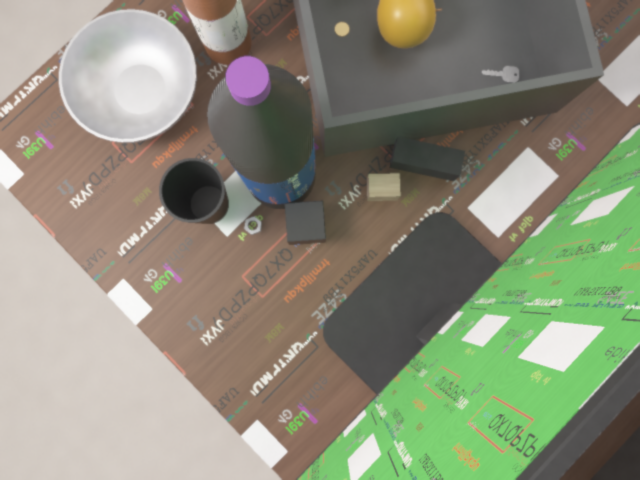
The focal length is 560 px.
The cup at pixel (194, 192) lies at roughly 69.1 cm from the camera.
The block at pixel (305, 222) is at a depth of 64.6 cm.
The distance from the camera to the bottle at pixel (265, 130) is 43.1 cm.
